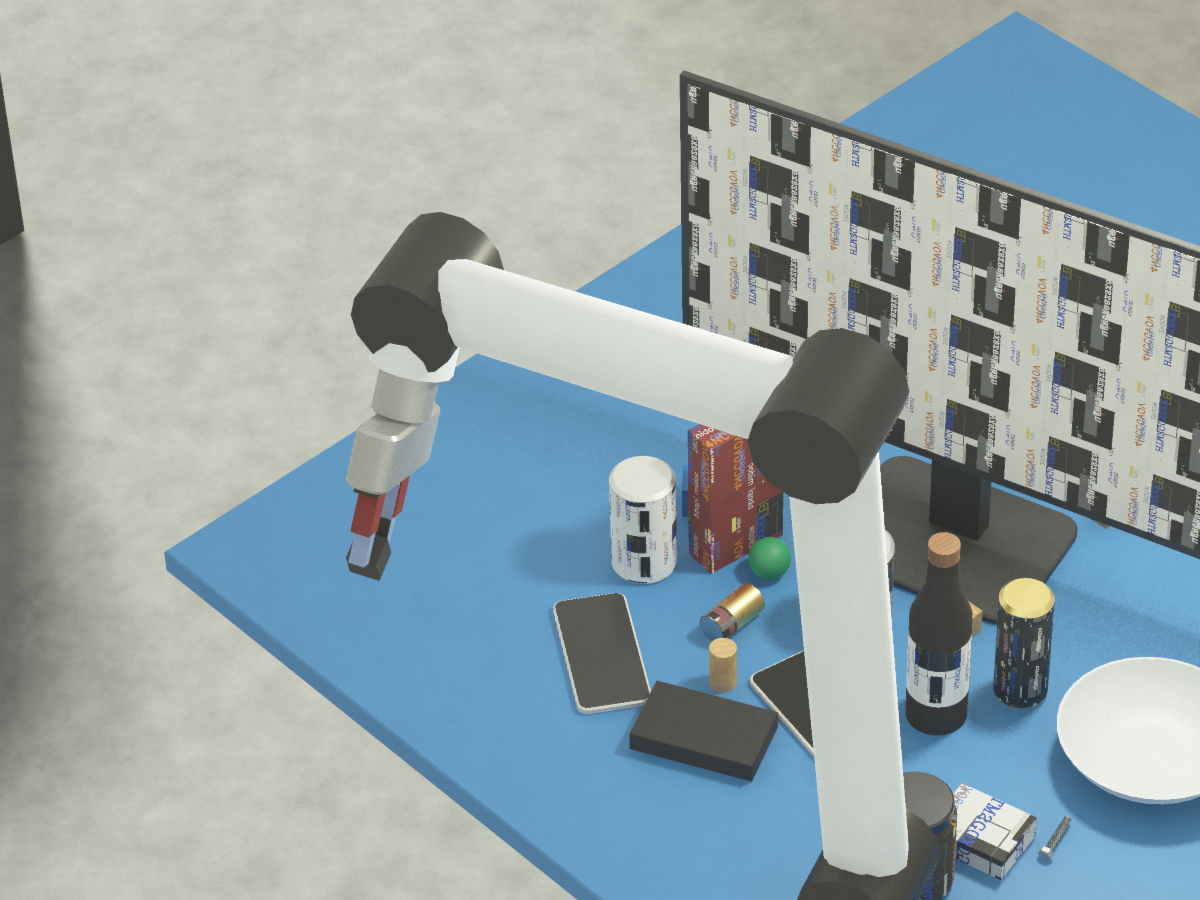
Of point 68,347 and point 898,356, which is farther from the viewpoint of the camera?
point 68,347

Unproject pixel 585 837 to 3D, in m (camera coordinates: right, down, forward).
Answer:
(-0.014, 0.366, 3.949)

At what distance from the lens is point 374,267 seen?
224.68 inches

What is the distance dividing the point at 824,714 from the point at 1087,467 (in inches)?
23.38

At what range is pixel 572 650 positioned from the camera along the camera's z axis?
4115 mm

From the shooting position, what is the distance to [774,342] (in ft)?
13.68

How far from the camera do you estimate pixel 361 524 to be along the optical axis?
3689 millimetres

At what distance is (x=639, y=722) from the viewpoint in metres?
4.02

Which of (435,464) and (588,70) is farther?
(588,70)

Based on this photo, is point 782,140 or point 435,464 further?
point 435,464

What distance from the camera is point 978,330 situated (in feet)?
13.15

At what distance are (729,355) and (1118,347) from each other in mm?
636

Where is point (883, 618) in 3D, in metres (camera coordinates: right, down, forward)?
(0.238, 0.141, 3.504)

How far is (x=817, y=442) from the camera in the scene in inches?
131.06

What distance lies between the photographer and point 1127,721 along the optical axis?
13.236 ft

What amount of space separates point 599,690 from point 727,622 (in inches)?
5.75

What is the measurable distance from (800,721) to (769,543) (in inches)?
8.43
